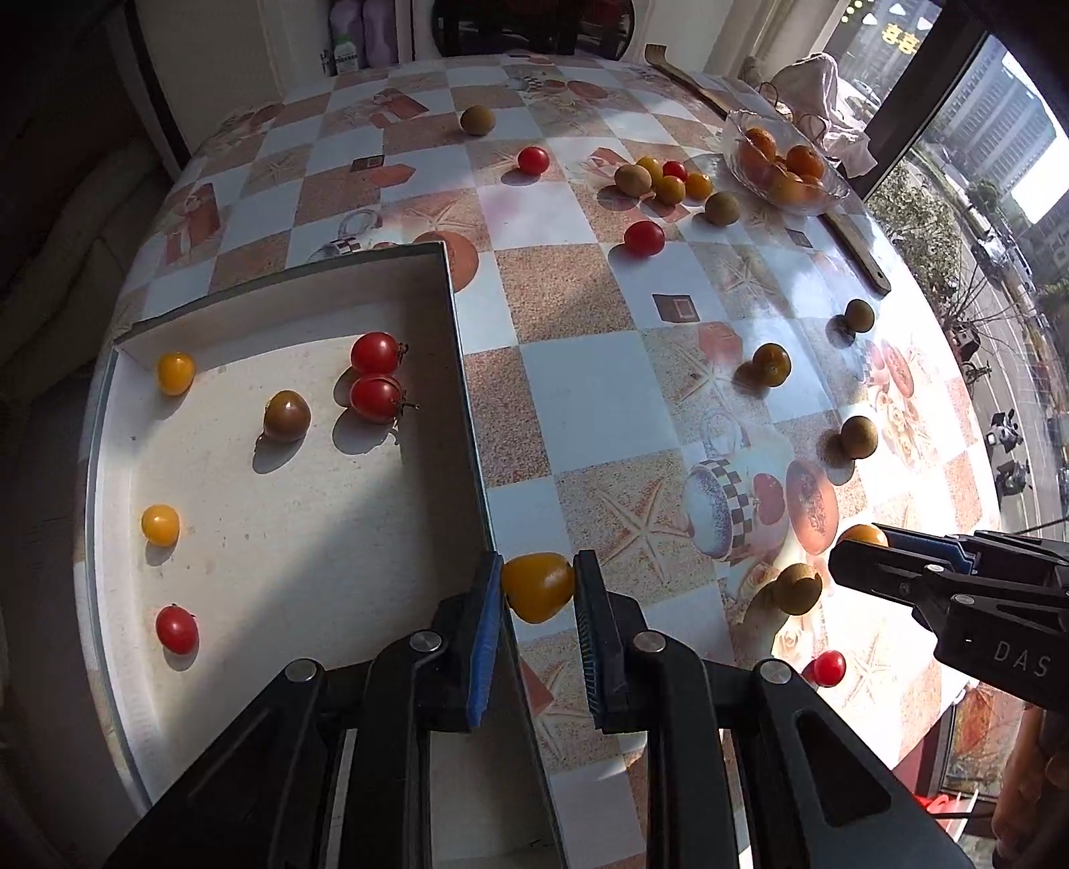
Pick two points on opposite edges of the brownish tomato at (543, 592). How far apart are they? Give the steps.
Real size ≈ 1.9 cm
Opposite edges: (527, 554), (553, 615)
Size in pixels = √((553 - 527)² + (615 - 554)²) = 66 px
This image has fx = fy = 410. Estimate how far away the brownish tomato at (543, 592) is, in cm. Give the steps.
Distance from the camera = focal length · real size / size in pixels = 410 · 1.9 / 66 = 11.8 cm
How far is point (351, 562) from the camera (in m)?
0.155
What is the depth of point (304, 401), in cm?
16.1
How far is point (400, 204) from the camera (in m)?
0.220
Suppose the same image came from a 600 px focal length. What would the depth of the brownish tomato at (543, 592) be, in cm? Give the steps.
Distance from the camera = focal length · real size / size in pixels = 600 · 1.9 / 66 = 17.3 cm
